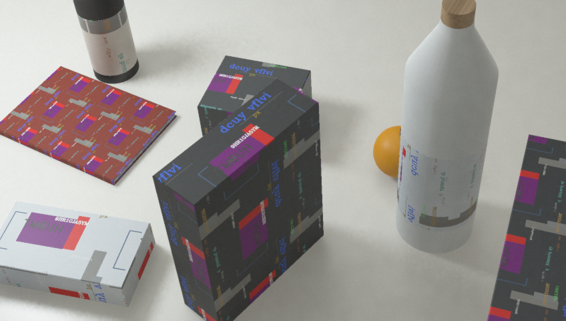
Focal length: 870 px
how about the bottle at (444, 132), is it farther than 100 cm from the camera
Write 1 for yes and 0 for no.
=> 0
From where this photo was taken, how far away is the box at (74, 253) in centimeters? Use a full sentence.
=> From where the picture was taken, the box at (74, 253) is about 95.2 cm away.
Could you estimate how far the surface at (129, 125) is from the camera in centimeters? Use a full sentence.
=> The z-distance from the camera to the surface at (129, 125) is 112.2 cm.
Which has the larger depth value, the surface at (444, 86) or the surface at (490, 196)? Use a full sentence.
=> Depth comparison of the surface at (444, 86) and the surface at (490, 196): the farther is the surface at (490, 196).
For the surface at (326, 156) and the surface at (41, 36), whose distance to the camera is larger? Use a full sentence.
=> Ranking the surface at (326, 156) and the surface at (41, 36) by depth, the farther comes out as the surface at (41, 36).
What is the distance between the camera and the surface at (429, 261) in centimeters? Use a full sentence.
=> In this image, the depth of the surface at (429, 261) is roughly 96.4 cm.
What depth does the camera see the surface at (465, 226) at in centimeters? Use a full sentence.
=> Relative to the camera, the surface at (465, 226) sits at a depth of 95.1 cm.
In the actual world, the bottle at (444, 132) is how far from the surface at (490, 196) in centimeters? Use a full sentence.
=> The vector from the bottle at (444, 132) to the surface at (490, 196) has a length of 22.3 cm.
